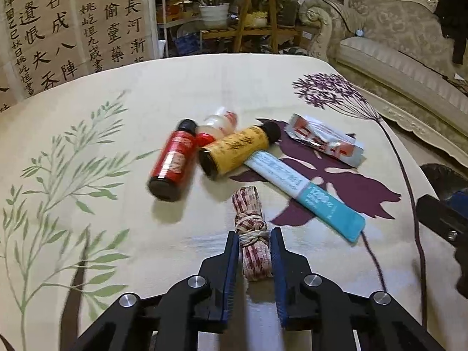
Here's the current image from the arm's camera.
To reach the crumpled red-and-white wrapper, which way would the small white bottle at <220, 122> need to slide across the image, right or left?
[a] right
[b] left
a
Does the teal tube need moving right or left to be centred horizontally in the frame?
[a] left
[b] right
a
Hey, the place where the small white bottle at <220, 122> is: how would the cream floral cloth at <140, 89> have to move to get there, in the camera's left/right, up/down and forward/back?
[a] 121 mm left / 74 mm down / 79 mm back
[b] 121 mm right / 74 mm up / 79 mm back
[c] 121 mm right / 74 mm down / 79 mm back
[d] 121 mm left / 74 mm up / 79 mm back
c
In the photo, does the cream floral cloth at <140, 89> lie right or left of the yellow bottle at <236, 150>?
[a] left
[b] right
a
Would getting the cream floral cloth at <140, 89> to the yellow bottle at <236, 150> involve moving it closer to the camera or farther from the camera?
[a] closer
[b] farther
a
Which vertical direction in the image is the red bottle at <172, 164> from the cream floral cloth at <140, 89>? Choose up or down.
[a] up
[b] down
b
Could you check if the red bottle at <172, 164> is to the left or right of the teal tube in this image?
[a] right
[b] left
b
